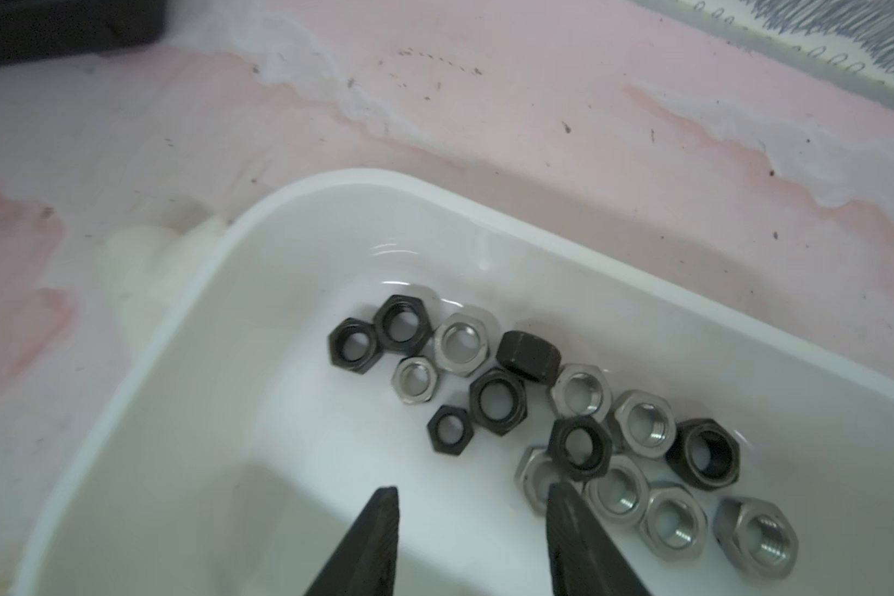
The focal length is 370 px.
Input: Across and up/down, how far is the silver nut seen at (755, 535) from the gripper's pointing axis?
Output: Right by 11.6 cm and down by 6.0 cm
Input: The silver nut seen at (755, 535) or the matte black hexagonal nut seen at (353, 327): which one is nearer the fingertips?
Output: Nearer: the matte black hexagonal nut
